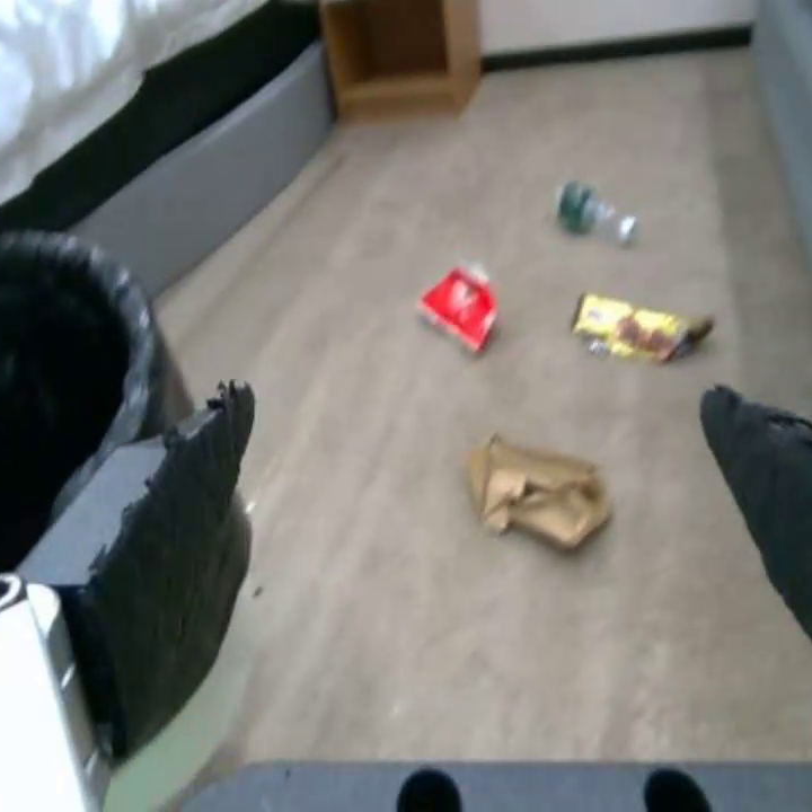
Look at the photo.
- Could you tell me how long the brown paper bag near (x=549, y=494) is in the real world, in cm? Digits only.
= 17.2
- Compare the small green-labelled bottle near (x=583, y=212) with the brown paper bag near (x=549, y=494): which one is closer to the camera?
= brown paper bag
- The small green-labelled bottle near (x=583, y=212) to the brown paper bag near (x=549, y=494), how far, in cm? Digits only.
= 56.8
